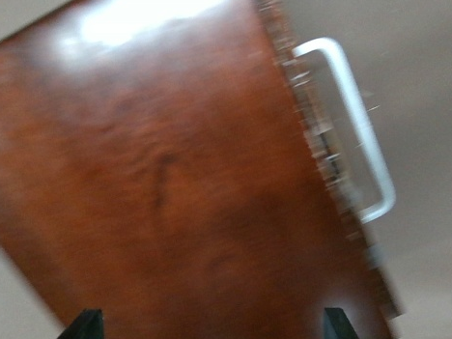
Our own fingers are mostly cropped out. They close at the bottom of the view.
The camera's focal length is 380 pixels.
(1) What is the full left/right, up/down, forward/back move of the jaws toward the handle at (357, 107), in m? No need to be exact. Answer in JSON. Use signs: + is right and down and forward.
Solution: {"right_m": 0.16, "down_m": -0.13, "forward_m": 0.31}
